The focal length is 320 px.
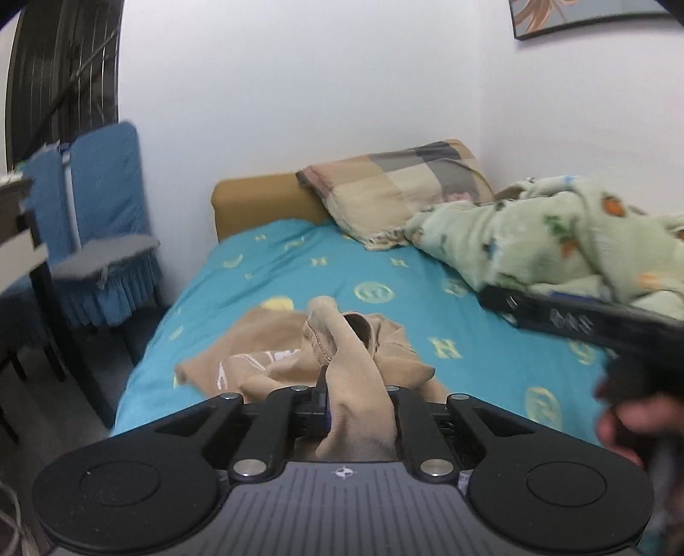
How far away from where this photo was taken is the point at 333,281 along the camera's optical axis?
670 millimetres

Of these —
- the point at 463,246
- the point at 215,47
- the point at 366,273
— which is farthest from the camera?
the point at 215,47

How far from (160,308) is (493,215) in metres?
1.331

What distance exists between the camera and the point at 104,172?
3.118 ft

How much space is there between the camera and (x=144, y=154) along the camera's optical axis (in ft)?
3.321

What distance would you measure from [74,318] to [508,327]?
1232 mm

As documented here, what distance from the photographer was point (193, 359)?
40.3 centimetres

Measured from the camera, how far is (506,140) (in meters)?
1.029

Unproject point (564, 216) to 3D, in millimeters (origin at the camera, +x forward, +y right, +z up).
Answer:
(441, 379, 140)

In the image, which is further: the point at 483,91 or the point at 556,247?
the point at 483,91

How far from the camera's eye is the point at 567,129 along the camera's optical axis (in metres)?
0.706

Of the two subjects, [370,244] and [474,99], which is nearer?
[370,244]

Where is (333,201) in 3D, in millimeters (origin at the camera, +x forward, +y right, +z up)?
(945, -32, 295)

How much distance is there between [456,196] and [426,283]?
0.504 m

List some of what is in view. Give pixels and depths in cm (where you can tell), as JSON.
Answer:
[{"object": "pillow", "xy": [398, 188], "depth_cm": 96.4}, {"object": "bed", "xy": [470, 342], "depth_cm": 47.9}, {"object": "tan garment", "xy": [299, 359]}, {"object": "green blanket", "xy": [556, 240], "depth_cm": 45.0}]

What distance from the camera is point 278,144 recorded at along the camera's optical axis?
1.094 m

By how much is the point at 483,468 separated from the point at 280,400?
6.3cm

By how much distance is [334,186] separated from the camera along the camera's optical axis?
0.944 meters
